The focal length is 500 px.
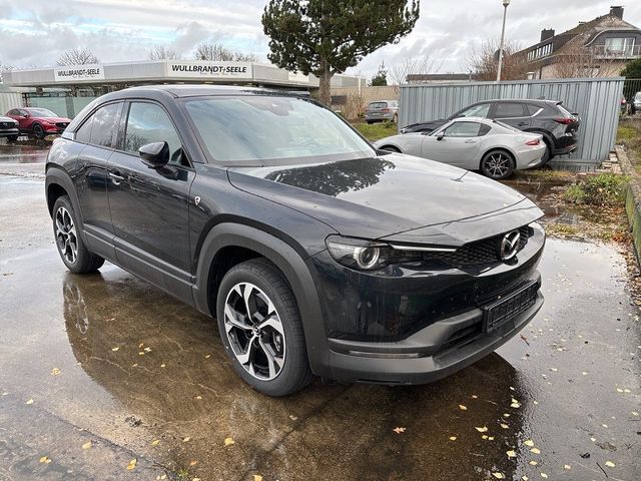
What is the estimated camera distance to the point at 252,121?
365cm

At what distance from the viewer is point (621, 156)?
1280 cm

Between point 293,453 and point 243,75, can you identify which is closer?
point 293,453

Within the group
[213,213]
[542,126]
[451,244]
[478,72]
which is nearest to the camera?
[451,244]

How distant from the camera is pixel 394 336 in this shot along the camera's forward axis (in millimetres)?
2389

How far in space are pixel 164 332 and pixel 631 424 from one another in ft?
10.2

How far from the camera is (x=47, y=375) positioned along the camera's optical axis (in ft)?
10.7

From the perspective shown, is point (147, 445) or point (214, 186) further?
point (214, 186)

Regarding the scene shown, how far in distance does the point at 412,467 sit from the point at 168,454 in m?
1.21

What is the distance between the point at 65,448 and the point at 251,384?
3.34 feet

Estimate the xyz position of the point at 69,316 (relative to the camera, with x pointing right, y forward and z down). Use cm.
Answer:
(-206, 413, 62)

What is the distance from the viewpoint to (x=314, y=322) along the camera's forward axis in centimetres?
250

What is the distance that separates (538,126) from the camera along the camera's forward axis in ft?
37.6

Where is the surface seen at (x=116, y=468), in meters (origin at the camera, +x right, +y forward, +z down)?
(-0.98, 2.41, 1.09)

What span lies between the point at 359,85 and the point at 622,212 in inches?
1745

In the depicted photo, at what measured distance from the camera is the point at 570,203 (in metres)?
8.65

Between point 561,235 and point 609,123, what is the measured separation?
7.62 m

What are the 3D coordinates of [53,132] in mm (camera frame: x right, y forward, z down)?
(-12393, 23359, -4999)

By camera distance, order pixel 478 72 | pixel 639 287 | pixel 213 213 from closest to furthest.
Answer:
pixel 213 213, pixel 639 287, pixel 478 72

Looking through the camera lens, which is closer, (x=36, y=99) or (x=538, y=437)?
(x=538, y=437)

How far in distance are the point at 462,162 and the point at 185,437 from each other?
9811 mm

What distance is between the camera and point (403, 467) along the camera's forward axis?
8.05 ft

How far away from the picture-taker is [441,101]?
14.7 metres
